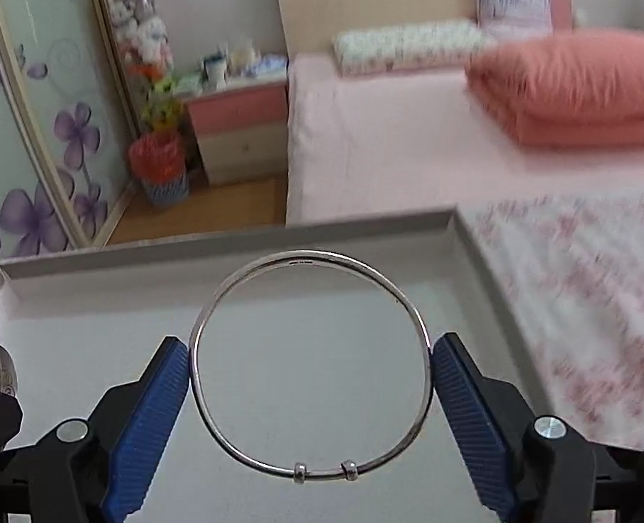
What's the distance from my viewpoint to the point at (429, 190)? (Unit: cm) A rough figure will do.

92

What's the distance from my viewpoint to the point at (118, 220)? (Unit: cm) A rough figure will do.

188

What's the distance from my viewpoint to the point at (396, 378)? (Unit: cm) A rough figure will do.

20

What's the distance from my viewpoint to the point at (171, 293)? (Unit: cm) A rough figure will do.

27

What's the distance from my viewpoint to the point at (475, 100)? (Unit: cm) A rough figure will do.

127

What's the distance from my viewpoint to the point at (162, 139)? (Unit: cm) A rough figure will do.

190

